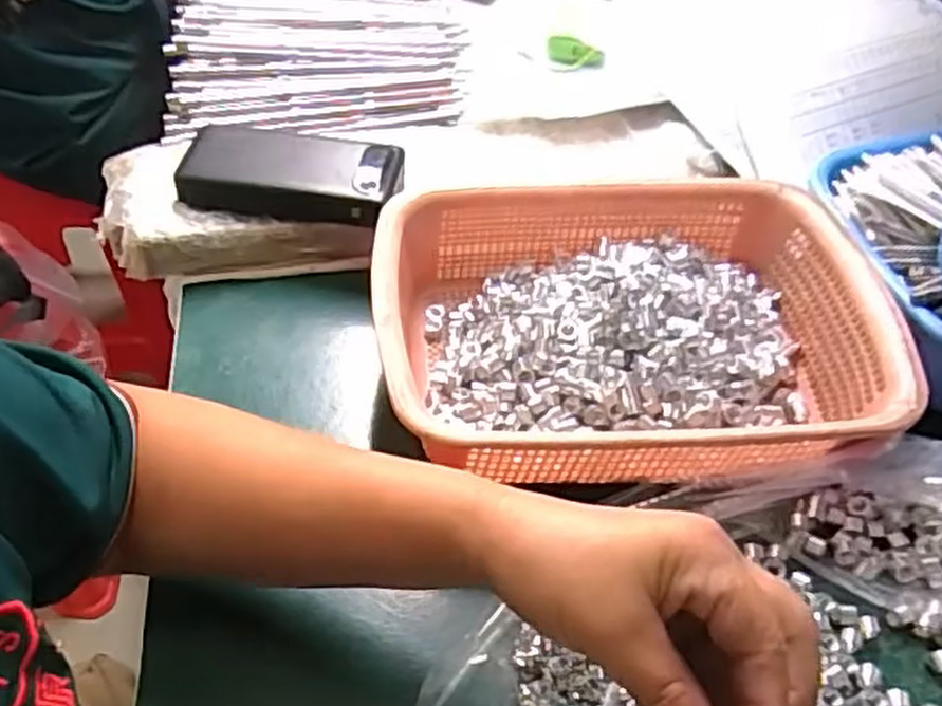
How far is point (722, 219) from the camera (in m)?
0.462
